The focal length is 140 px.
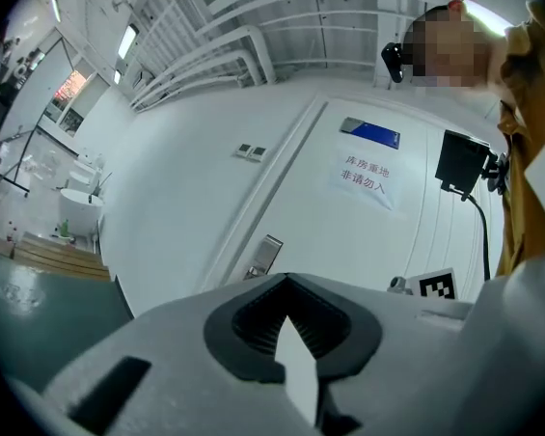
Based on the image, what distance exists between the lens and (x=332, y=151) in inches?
22.88

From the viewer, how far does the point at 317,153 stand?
0.60 meters

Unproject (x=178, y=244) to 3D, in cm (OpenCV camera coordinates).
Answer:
(-51.3, 15.2, 72.9)

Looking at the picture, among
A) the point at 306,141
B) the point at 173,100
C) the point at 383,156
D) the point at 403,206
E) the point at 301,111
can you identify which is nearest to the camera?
the point at 403,206

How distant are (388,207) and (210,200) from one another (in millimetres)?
819

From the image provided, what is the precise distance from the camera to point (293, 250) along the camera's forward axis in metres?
0.53

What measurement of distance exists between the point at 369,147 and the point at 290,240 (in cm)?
54.7

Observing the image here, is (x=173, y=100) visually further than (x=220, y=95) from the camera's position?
Yes

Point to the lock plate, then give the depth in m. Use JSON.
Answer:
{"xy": [262, 258], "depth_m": 0.544}

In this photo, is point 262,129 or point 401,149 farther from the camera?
point 262,129

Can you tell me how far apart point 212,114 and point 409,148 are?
1.44m

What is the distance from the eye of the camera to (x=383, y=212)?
0.46 m

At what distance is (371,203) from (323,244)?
24.4 centimetres

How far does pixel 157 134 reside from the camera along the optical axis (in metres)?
1.38

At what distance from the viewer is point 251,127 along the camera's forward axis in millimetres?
824

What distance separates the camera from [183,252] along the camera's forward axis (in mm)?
704

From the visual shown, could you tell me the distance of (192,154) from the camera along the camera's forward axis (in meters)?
0.94

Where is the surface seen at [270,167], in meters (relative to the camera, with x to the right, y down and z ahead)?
(-0.010, -0.241, 0.665)
